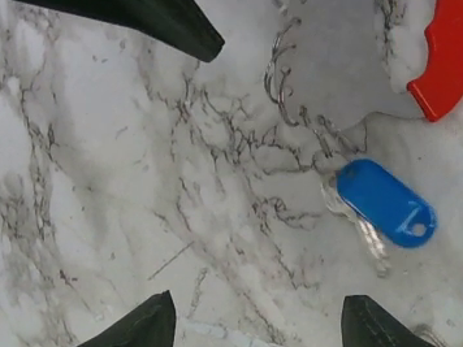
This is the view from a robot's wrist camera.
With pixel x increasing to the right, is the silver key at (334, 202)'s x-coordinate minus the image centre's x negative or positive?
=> positive
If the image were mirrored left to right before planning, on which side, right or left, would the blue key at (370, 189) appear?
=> left
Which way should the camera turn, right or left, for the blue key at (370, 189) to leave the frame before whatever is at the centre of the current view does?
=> left
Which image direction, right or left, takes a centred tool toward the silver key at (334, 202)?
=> right
